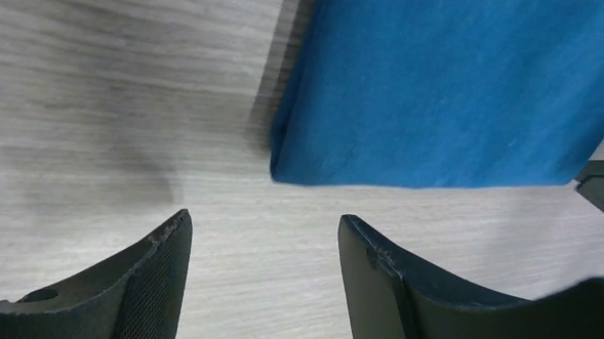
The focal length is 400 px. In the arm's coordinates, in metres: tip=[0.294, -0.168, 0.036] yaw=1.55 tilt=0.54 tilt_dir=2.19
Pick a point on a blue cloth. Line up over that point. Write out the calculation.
Blue cloth: pixel (450, 71)
Where the gripper would land: (242, 185)
Offset right in the image ≈ 0.090 m
Offset up in the image ≈ 0.040 m
Image right, in the arm's axes = (cos(yaw), sin(yaw)) = (cos(1.55), sin(1.55)) = (0.021, 1.000)
Image up, in the arm's axes = (-sin(yaw), cos(yaw)) = (-1.000, 0.021)
Move = offset right × image right + offset up × image up = 0.090 × (0.021, 1.000) + 0.040 × (-1.000, 0.021) = (-0.038, 0.091) m
Goal = tip + move = (0.294, -0.168) + (-0.038, 0.091) = (0.256, -0.077) m
Distance to move = √((-0.038)² + 0.091²) = 0.099 m
Lined up to begin with (within 0.02 m)? 0.099 ≥ 0.02, so no
